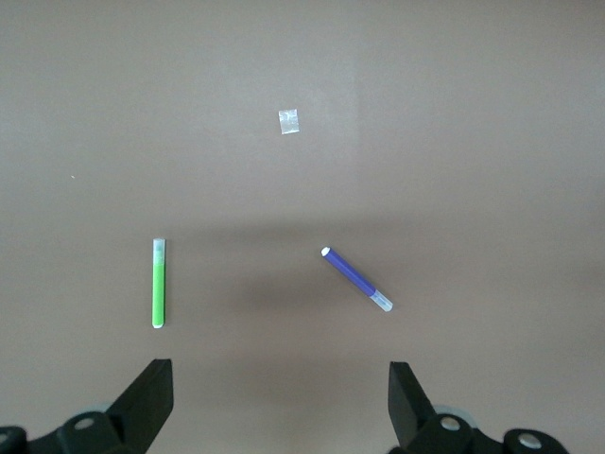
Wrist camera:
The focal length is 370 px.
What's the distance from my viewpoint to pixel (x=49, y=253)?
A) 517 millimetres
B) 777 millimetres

A

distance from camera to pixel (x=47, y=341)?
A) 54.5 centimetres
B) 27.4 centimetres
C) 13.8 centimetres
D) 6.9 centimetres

A

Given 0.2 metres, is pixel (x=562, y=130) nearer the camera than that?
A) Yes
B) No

B

